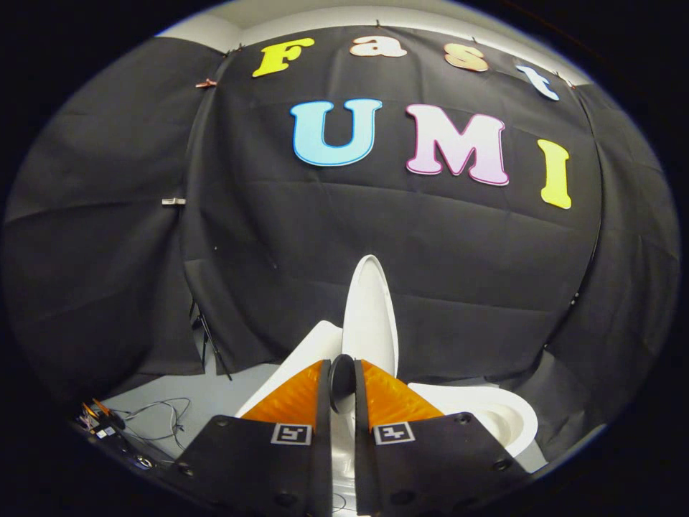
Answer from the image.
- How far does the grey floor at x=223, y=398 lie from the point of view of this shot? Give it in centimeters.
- 69.4 cm or so.
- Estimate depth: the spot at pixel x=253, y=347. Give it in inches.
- Roughly 37.1 in from the viewpoint.
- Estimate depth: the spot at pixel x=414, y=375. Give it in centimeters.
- Its depth is about 83.9 cm.
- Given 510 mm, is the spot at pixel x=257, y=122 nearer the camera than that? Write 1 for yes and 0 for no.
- 0
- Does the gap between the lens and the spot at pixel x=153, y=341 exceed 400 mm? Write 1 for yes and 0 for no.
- 1
